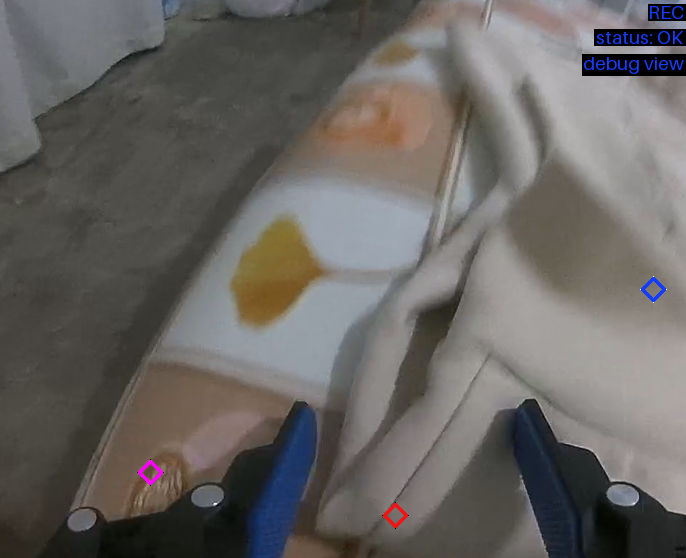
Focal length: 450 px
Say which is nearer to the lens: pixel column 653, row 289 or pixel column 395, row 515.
pixel column 395, row 515
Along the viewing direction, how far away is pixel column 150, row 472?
around 120 mm
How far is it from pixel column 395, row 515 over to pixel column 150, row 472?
around 75 mm
